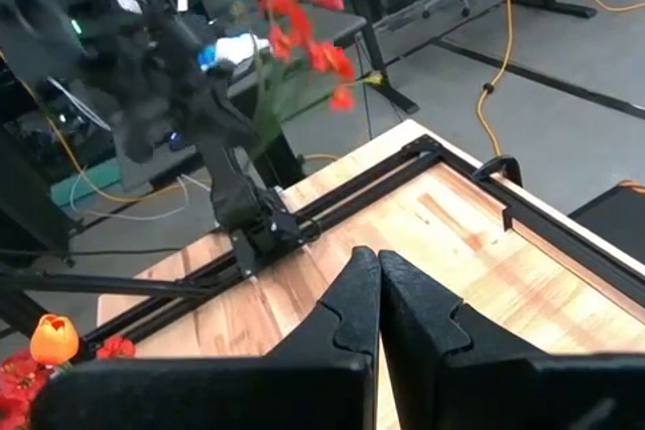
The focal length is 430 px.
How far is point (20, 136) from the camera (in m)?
3.063
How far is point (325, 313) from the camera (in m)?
0.070
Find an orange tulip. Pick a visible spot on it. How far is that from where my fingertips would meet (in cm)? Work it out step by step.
Where the fingertips would meet: pixel (384, 262), depth ≈ 10.9 cm
Orange tulip: pixel (55, 342), depth ≈ 35.0 cm
Ahead = object depth - fingertip depth = 35.0 - 10.9 = 24.1 cm
Right of the fingertips ≈ -24.8 cm
Down from the fingertips ≈ 10.8 cm
Total distance = √(ahead² + right² + down²) = √(24.1² + (-24.8)² + 10.8²) = 36.2 cm
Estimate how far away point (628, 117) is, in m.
2.071
